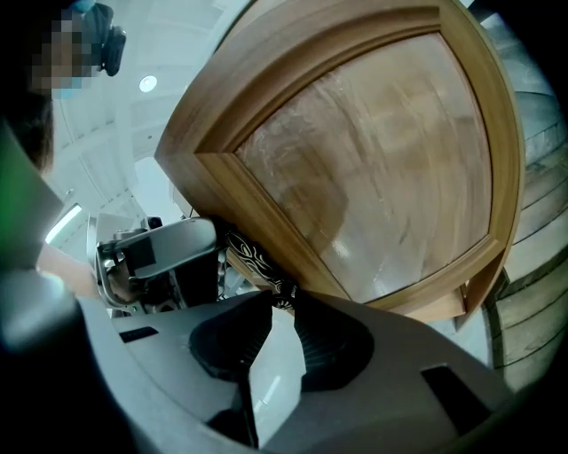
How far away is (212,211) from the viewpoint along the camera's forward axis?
10.1cm

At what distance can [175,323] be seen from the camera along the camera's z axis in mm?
41

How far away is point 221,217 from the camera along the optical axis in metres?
0.102
